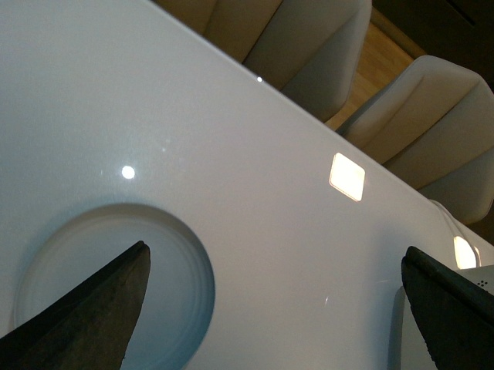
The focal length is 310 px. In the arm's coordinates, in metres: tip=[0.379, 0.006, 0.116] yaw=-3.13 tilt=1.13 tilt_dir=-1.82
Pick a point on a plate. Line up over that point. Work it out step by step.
Plate: at (158, 270)
Where the gripper would land: (113, 332)
Gap right in the picture ≈ 0.035 m
Gap up in the picture ≈ 0.070 m
Picture right, in the arm's axes = (cos(yaw), sin(yaw)) = (cos(-3.13), sin(-3.13)) = (-1.000, -0.012)
Picture up, in the arm's axes = (-sin(yaw), cos(yaw)) = (0.012, -1.000)
Move = gap right × picture right + gap up × picture up = 0.035 × (-1.000, -0.012) + 0.070 × (0.012, -1.000) = (-0.034, -0.070) m
Target = tip + move = (0.379, 0.006) + (-0.034, -0.070) = (0.345, -0.064) m
Distance to move = √((-0.034)² + (-0.070)²) = 0.078 m
Lined up before the move (within 0.02 m)? 0.078 ≥ 0.02, so no
